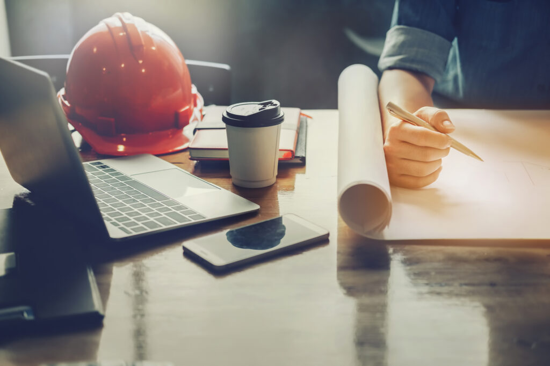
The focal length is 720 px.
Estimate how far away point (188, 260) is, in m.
0.75
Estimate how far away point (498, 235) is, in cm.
76.3
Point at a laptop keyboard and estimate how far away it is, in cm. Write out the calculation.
Location: (134, 202)
Opposite edges: (86, 176), (204, 218)
Size in the image = √((204 − 86)² + (218 − 176)²) = 125 px
Real size ≈ 14.6 cm
Depth = focal length × real size / size in the image = 720 × 14.6 / 125 = 84.1 cm
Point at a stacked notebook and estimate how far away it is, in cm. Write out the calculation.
Location: (217, 136)
Opposite edges: (193, 137), (305, 136)
Size in the image = √((305 − 193)² + (137 − 136)²) = 112 px
Real size ≈ 16.2 cm
Depth = focal length × real size / size in the image = 720 × 16.2 / 112 = 104.1 cm
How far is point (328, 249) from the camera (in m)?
0.77
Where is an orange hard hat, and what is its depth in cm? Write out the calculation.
Location: (130, 89)
Opposite edges: (90, 30), (172, 151)
Size in the image = √((172 − 90)² + (151 − 30)²) = 146 px
Real size ≈ 21.4 cm
Depth = focal length × real size / size in the image = 720 × 21.4 / 146 = 105.5 cm
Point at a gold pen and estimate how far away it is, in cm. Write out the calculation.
Location: (426, 124)
Opposite edges: (386, 105), (482, 160)
Size in the image = √((482 − 386)² + (160 − 105)²) = 111 px
Real size ≈ 13.6 cm
Depth = focal length × real size / size in the image = 720 × 13.6 / 111 = 88.2 cm
